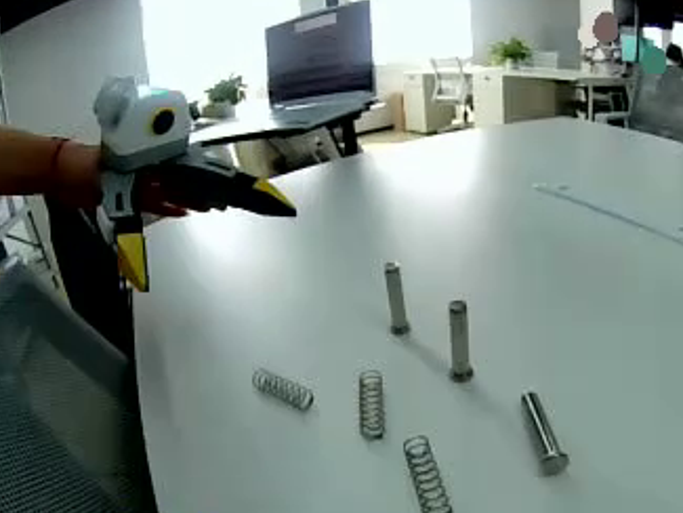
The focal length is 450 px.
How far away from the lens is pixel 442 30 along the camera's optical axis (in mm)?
4489

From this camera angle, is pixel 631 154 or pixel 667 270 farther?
pixel 631 154

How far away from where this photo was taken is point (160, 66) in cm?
355.8

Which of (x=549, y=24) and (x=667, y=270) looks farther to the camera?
(x=549, y=24)

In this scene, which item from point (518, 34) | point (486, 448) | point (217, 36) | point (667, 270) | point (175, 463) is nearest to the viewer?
point (486, 448)

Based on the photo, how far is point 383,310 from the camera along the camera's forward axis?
0.383 meters

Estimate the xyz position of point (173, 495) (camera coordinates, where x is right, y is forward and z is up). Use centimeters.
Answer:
(-11.5, 24.1, -14.3)

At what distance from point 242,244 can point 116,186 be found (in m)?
0.264

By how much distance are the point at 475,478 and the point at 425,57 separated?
4.992 m

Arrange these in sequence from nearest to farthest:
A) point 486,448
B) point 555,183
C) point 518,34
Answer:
point 486,448 → point 555,183 → point 518,34

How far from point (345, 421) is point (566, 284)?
238mm

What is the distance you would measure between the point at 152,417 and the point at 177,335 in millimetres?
112

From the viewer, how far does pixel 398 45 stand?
4414mm

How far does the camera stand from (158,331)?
43.1cm

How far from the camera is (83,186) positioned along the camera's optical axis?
351 millimetres

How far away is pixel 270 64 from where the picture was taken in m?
1.115

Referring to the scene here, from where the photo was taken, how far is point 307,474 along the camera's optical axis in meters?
0.240

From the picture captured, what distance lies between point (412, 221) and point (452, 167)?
0.840 feet

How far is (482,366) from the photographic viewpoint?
29.3cm

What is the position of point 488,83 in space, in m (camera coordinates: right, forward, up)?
(1.254, 3.717, 1.628)

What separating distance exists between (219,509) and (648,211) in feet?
1.946

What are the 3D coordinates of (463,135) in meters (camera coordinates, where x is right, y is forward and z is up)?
(0.277, 1.008, 0.293)
